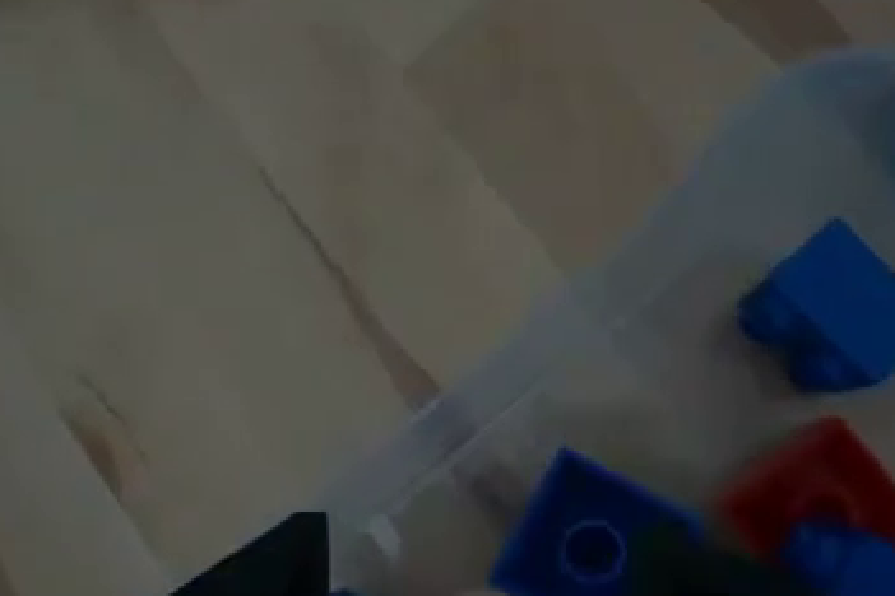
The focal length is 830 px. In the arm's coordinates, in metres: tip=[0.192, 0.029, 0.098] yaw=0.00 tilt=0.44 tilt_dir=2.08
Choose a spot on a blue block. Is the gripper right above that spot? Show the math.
Blue block: at (564, 556)
Spot straight below the gripper: (528, 501)
Offset right in the image ≈ 0.007 m
Offset up in the image ≈ -0.011 m
Image right, in the arm's axes = (cos(yaw), sin(yaw)) = (cos(0.00), sin(0.00)) = (1.000, 0.000)
Image up, in the arm's axes = (-sin(yaw), cos(yaw)) = (0.000, 1.000)
Move = offset right × image right + offset up × image up = 0.007 × (1.000, 0.000) + (-0.011) × (0.000, 1.000) = (0.007, -0.011) m
Goal = tip + move = (0.192, 0.029) + (0.007, -0.011) = (0.199, 0.018) m
Length of the move = √(0.007² + (-0.011)²) = 0.013 m
Lined up (within 0.02 m)? 0.013 < 0.02, so yes
